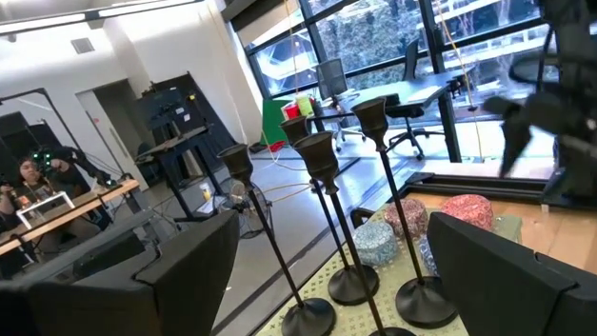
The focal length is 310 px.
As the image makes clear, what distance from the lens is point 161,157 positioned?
3.35 m

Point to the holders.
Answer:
(331, 225)

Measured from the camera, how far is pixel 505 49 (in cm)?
291.9

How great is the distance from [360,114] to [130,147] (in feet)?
17.00

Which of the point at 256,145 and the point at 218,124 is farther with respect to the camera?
the point at 256,145

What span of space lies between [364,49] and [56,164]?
3460 millimetres

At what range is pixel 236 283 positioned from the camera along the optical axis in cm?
228.5

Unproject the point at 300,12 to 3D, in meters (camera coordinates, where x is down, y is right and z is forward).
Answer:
(-1.992, 0.027, 3.953)

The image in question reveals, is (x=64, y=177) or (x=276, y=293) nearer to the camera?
(x=276, y=293)

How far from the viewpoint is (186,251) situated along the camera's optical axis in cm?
7.3

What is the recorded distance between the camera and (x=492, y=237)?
81 millimetres

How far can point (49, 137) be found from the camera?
344.4 cm

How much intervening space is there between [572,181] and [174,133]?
3417mm

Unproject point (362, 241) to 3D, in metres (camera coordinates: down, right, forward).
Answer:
(0.104, 0.091, 0.435)

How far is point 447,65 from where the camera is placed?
10.758ft

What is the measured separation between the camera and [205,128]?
3377 millimetres

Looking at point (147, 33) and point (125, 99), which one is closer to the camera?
point (147, 33)

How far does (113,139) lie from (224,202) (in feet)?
8.51
